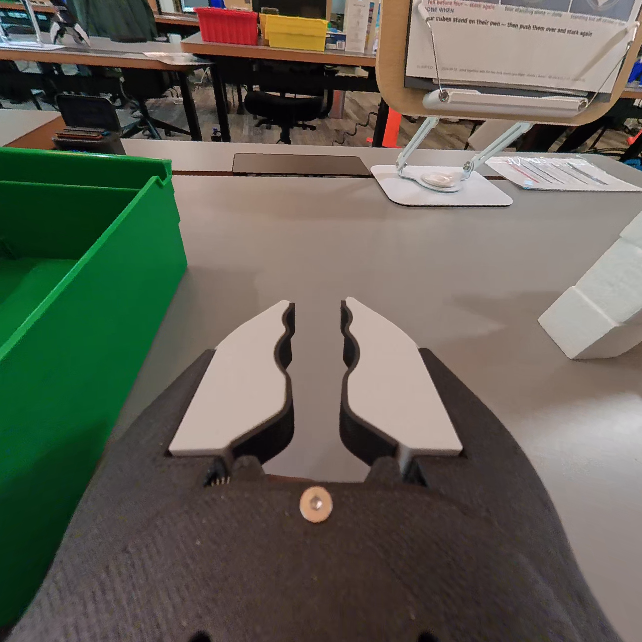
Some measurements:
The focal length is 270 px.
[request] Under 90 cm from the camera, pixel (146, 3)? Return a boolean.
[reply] false
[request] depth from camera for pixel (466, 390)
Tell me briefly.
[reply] The distance from the camera to pixel (466, 390) is 7.8 cm.
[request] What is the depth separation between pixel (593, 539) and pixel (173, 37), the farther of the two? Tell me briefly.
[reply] The difference in camera distance, pixel (173, 37) minus pixel (593, 539), is 286.1 cm.
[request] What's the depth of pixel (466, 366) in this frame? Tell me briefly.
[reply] Pixel (466, 366) has a depth from the camera of 23.5 cm.
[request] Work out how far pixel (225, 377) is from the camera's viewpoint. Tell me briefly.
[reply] The z-distance from the camera to pixel (225, 377) is 8.2 cm.
